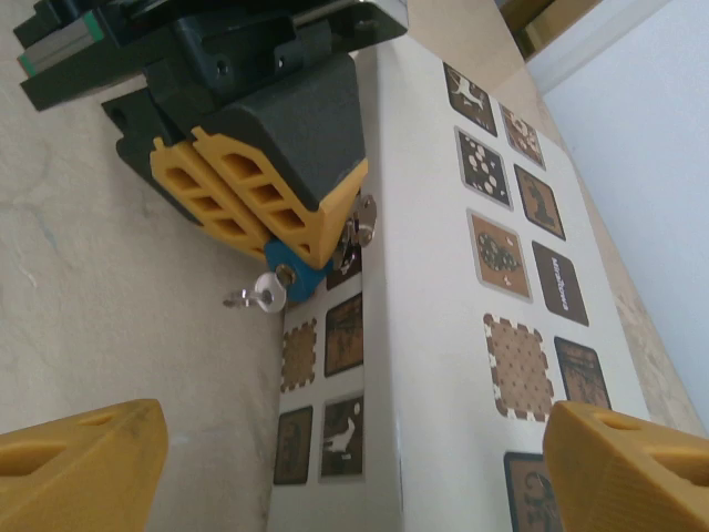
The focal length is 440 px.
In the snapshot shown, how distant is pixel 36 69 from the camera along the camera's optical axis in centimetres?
12.1

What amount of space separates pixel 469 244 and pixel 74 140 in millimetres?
184

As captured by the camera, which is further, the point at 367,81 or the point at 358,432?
the point at 367,81

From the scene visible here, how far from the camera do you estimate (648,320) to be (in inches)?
19.85

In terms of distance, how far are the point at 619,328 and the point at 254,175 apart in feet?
0.76

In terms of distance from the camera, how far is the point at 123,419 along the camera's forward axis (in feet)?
0.27

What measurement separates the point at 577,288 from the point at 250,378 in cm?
18.0

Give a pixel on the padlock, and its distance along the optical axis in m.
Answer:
(291, 276), 0.156 m

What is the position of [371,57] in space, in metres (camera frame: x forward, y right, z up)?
(0.216, 0.010, 0.103)

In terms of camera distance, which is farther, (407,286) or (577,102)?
(577,102)

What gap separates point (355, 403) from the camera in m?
0.15

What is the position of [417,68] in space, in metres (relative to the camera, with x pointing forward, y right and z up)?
(0.231, 0.035, 0.104)

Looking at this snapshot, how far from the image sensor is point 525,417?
0.556 ft

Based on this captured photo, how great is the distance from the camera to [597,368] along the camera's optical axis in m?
0.22

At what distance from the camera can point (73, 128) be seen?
0.650 feet

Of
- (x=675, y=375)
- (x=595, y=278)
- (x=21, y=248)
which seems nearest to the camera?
(x=21, y=248)

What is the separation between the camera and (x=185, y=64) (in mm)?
102

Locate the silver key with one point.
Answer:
[259,295]

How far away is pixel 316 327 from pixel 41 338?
0.10 m
